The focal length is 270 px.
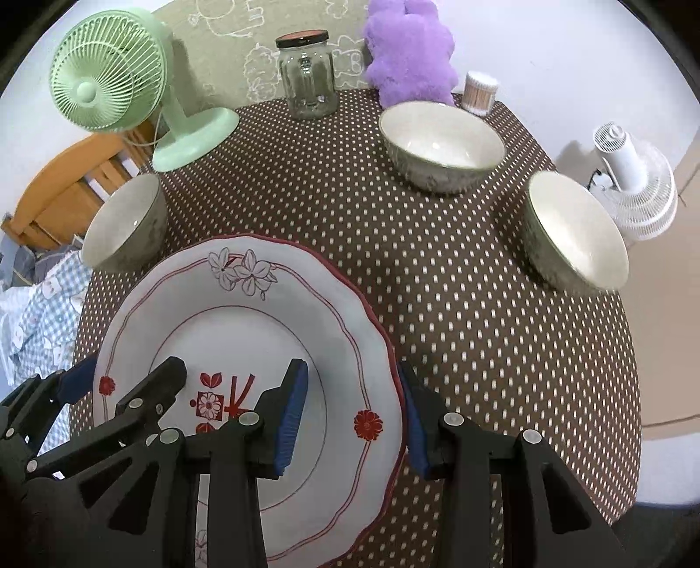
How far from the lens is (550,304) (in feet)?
0.666

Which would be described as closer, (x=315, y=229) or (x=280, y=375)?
(x=280, y=375)

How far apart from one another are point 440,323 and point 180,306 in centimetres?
18.4

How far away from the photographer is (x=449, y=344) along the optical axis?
0.648 ft

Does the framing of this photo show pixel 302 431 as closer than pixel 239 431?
No

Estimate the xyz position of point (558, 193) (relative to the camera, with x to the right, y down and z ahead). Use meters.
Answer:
(0.202, -0.102, 0.185)

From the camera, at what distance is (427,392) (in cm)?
8.9

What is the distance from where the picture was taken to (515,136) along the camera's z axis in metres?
0.311

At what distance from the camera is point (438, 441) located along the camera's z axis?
68 millimetres

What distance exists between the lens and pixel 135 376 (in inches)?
4.68

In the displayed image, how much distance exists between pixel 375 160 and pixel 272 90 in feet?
0.953

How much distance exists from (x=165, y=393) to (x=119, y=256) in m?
0.173

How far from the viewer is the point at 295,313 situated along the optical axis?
0.122 m

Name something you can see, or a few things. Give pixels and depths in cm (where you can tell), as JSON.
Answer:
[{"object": "cotton-swab box", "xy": [479, 92], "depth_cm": 29.1}, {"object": "white fan", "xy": [635, 184]}]

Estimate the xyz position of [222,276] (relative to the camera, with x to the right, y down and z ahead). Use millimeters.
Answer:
(-66, -12, 130)

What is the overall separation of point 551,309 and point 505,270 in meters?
0.060

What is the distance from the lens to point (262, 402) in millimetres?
86

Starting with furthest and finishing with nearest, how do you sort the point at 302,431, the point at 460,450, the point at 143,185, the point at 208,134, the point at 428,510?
the point at 208,134
the point at 143,185
the point at 428,510
the point at 302,431
the point at 460,450
